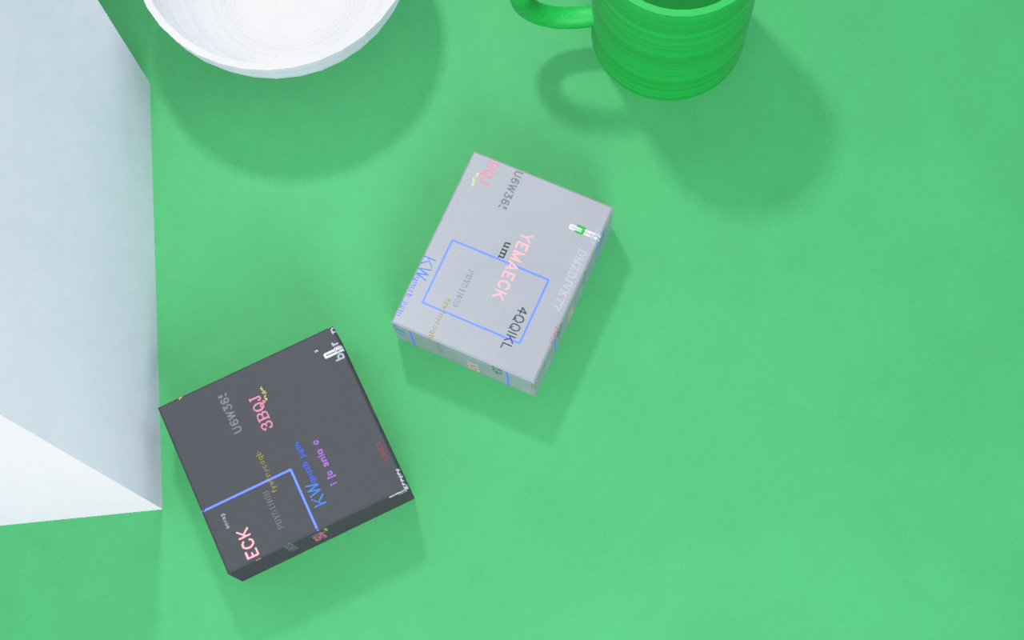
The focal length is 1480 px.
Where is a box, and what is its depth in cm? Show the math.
Position in the image: (285, 454)
Edges: (195, 496), (374, 413)
Span in the image = sqrt((374 - 195)**2 + (496 - 413)**2) = 197 px
Physical span ~ 8.0 cm
Depth = focal length * physical span / span in the image = 1480 * 8.0 / 197 = 60.1 cm
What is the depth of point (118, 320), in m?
0.593
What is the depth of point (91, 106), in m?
0.587
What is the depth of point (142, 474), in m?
0.607
